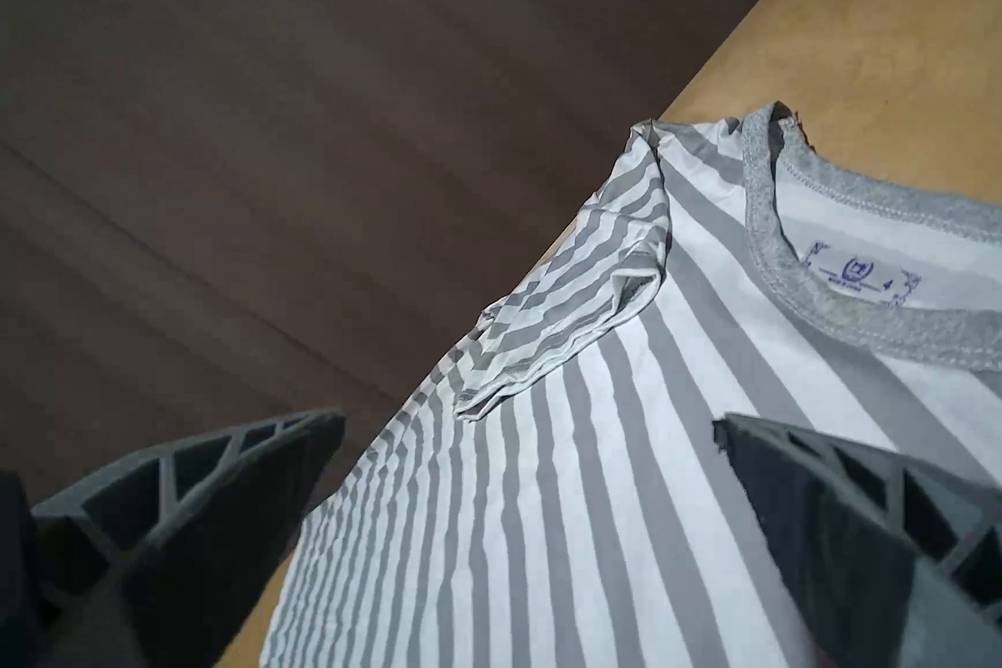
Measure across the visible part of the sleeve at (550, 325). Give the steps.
Actual size ≈ 20.7 cm
Edge pixels: (476, 418), (664, 187)
Size in the image = sqrt((664 - 476)^2 + (418 - 187)^2) = 298 px
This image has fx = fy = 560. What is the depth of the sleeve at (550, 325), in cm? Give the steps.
Distance = focal length * actual size / size in the image = 560 * 20.7 / 298 = 38.9 cm
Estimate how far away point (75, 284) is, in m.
1.039
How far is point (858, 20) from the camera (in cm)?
29.8
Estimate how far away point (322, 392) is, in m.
1.169
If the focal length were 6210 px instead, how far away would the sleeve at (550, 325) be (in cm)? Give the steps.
Distance = focal length * actual size / size in the image = 6210 * 20.7 / 298 = 431.4 cm
